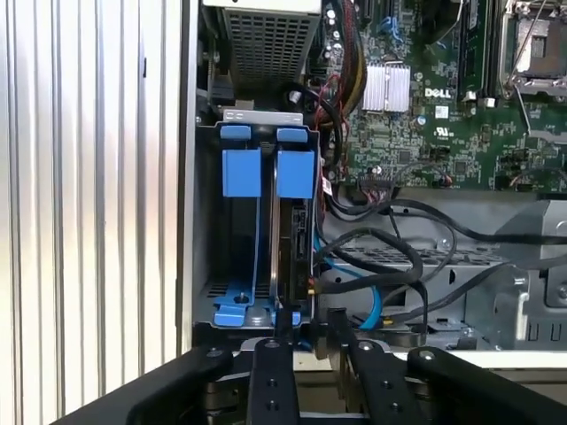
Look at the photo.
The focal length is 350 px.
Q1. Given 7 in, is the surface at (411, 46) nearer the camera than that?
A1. no

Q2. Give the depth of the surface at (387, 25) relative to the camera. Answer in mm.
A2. 322

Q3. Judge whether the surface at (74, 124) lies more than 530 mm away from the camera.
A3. no

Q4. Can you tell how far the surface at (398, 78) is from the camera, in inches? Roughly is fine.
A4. 13

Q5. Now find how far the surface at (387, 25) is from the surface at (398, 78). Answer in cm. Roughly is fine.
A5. 5

